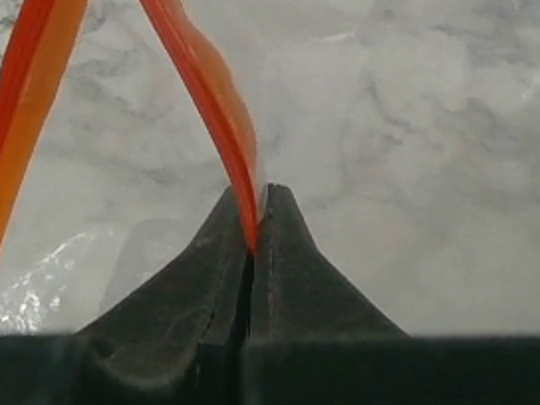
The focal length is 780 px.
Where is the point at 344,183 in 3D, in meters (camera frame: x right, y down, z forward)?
(0.030, -0.008, 0.312)

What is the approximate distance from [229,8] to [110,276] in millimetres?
128

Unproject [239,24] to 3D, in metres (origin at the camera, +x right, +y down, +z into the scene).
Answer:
(-0.013, -0.076, 0.329)

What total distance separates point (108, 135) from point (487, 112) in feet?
0.543

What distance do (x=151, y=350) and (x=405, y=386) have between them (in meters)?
0.047

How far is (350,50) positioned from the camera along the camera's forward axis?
311 millimetres

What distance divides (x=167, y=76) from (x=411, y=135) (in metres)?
0.111

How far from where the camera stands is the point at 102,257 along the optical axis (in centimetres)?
35.0

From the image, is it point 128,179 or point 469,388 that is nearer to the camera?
point 469,388

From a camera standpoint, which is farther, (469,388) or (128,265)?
(128,265)

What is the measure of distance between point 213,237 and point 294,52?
21.5cm

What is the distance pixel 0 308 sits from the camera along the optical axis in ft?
1.206

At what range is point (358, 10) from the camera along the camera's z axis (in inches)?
12.22

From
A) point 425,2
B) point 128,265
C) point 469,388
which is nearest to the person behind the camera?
point 469,388

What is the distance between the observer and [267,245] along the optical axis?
11.3 centimetres

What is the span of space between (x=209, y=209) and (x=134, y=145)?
4.6cm

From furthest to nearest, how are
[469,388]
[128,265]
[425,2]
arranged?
1. [128,265]
2. [425,2]
3. [469,388]

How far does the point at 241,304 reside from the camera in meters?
0.093

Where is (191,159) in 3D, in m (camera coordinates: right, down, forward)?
(-0.033, -0.019, 0.336)

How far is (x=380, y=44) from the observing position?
1.007 feet

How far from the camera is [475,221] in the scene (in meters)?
0.294

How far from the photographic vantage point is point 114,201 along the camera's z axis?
0.349 meters
